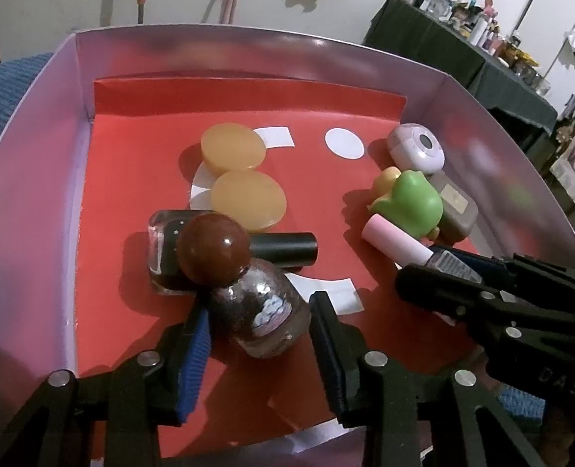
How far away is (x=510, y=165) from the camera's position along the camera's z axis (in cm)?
20.6

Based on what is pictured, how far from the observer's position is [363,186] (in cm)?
20.7

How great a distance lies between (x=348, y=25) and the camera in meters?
1.27

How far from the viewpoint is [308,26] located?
4.046ft

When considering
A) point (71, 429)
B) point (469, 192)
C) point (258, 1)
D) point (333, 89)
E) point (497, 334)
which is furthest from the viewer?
point (258, 1)

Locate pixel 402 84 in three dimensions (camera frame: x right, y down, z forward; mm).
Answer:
(108, -134, 242)

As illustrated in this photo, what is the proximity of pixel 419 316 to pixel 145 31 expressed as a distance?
9.35 inches

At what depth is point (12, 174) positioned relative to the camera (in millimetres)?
72

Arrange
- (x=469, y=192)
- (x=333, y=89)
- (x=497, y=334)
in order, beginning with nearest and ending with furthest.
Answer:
(x=497, y=334) < (x=333, y=89) < (x=469, y=192)

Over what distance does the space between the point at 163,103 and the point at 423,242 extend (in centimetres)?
19.5

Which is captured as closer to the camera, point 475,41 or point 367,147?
point 367,147

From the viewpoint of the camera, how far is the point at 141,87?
174 mm

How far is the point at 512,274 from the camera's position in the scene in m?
0.14

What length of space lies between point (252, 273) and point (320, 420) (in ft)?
0.23

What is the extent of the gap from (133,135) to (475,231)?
0.892ft

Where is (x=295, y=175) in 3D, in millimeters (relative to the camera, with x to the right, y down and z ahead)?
(6, -37, 193)

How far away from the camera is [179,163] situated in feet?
0.56

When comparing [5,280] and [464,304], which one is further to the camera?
[464,304]

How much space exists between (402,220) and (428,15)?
1.47 meters

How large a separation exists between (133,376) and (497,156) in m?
0.29

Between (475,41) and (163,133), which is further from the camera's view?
(475,41)

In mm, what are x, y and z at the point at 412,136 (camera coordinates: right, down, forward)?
(99, -74, 217)

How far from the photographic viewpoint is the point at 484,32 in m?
1.04
